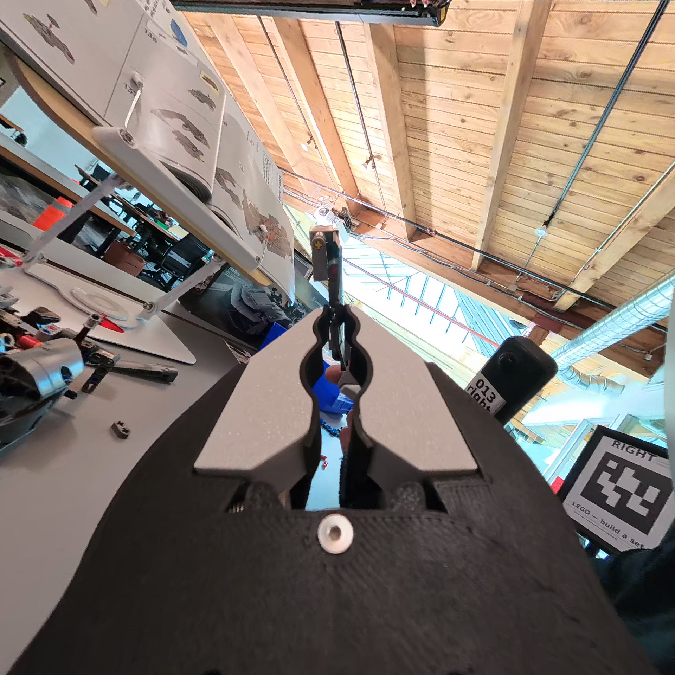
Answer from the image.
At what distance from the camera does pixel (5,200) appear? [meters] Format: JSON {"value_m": 3.138}
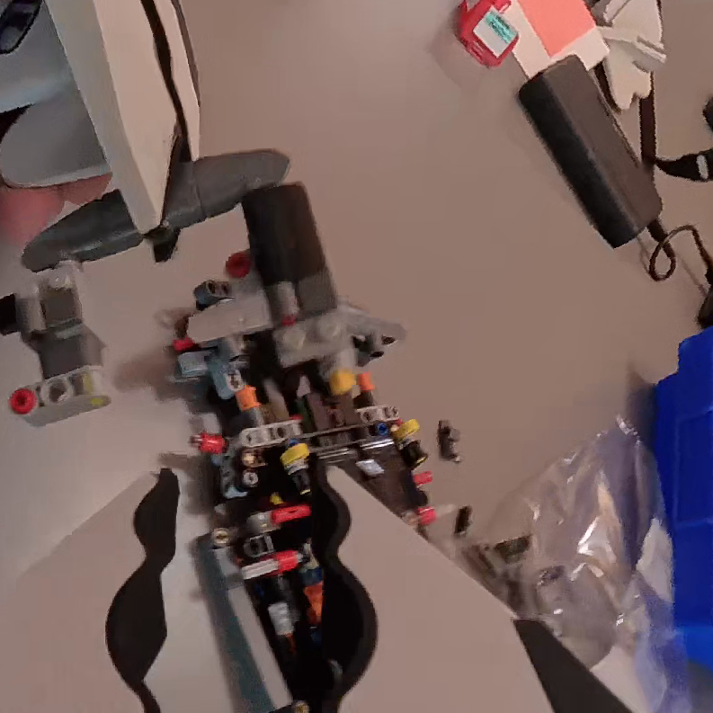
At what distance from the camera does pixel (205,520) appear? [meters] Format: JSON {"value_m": 0.278}
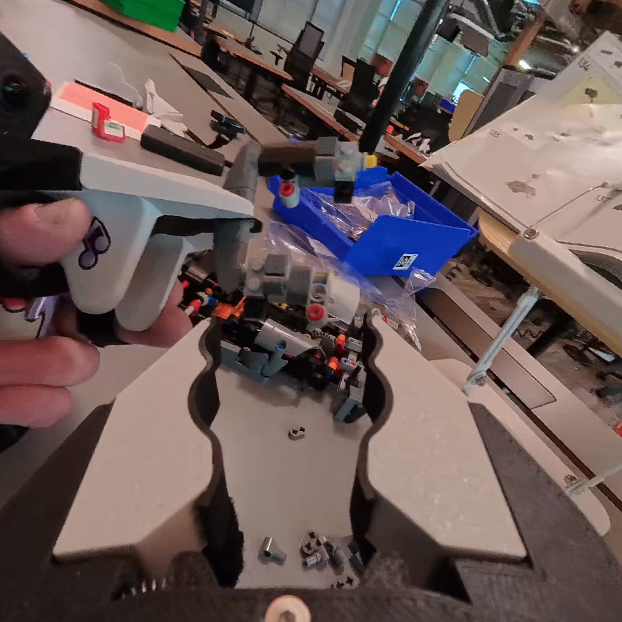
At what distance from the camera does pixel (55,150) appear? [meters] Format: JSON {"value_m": 0.143}
